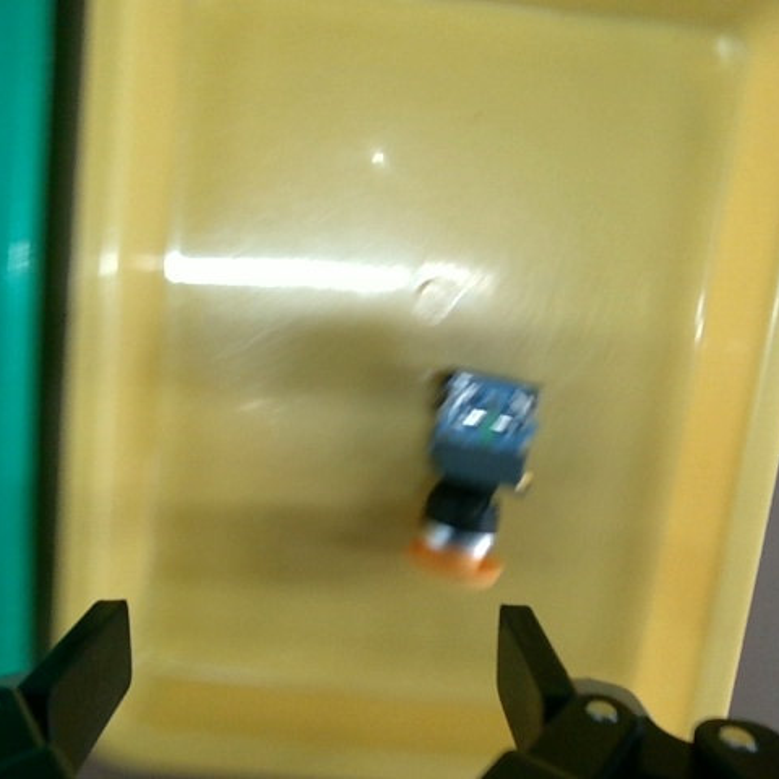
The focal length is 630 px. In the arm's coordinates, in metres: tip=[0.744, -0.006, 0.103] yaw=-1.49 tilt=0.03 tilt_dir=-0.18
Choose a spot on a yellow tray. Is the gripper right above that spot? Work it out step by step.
Yellow tray: at (348, 198)
Going straight down, the gripper lands at: (331, 511)
Offset right in the picture ≈ 0.008 m
Offset up in the picture ≈ 0.128 m
Picture right, in the arm's axes = (cos(yaw), sin(yaw)) = (cos(-1.49), sin(-1.49)) = (0.081, -0.997)
Picture up, in the arm's axes = (-sin(yaw), cos(yaw)) = (0.997, 0.081)
Move = offset right · picture right + offset up · picture up = 0.008 · (0.081, -0.997) + 0.128 · (0.997, 0.081) = (0.128, 0.002) m
New position = tip + move = (0.744, -0.006) + (0.128, 0.002) = (0.872, -0.004) m
Distance to move = √(0.128² + 0.002²) = 0.128 m
Lined up (within 0.02 m)? 0.128 ≥ 0.02, so no
